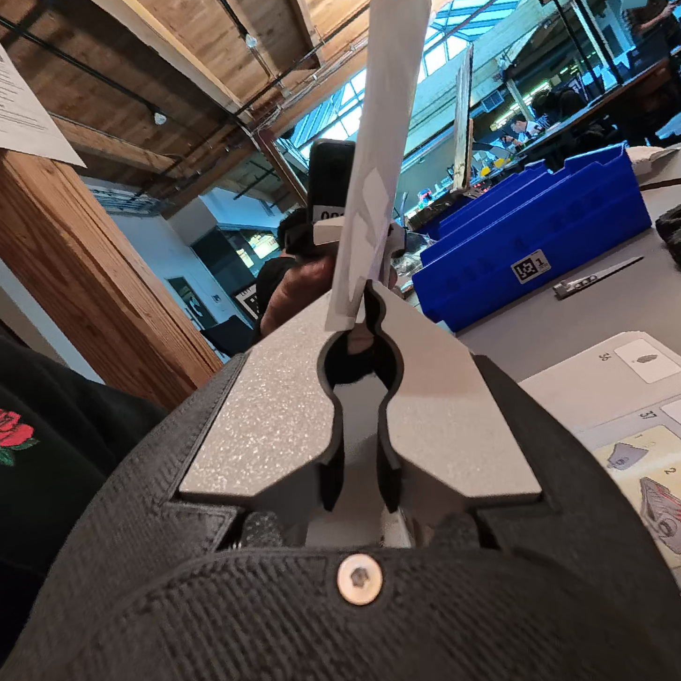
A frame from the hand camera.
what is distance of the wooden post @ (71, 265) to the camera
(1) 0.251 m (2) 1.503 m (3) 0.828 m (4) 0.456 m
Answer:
3
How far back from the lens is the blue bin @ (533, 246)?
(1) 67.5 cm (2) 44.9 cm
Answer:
2
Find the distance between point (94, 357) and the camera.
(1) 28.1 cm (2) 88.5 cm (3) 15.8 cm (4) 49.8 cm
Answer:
2
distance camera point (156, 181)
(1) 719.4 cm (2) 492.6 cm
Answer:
2
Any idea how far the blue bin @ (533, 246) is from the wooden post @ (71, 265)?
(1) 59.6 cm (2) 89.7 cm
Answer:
2
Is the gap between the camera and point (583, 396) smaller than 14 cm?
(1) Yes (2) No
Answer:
2
